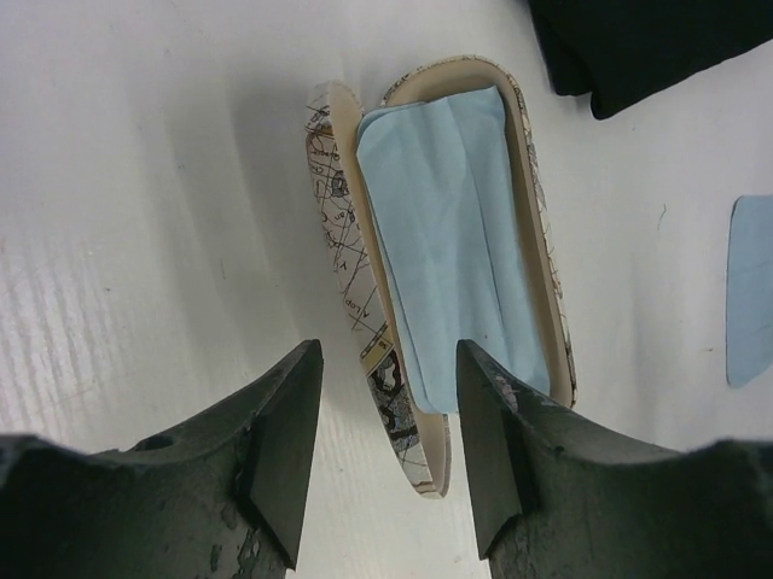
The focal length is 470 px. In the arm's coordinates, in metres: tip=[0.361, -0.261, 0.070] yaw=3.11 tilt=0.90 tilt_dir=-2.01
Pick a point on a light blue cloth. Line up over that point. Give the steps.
Light blue cloth: at (433, 157)
Spot straight below the gripper: (380, 346)
Gap right in the picture ≈ 0.037 m
Gap up in the picture ≈ 0.068 m
Picture right, in the arm's axes = (cos(yaw), sin(yaw)) = (cos(3.11), sin(3.11)) = (-1.000, 0.032)
Picture up, in the arm's axes = (-sin(yaw), cos(yaw)) = (-0.032, -1.000)
Move = gap right × picture right + gap up × picture up = 0.037 × (-1.000, 0.032) + 0.068 × (-0.032, -1.000) = (-0.039, -0.067) m
Target = tip + move = (0.361, -0.261) + (-0.039, -0.067) = (0.322, -0.328) m
Distance to move = √((-0.039)² + (-0.067)²) = 0.078 m
Lined up before the move (within 0.02 m)? 0.078 ≥ 0.02, so no
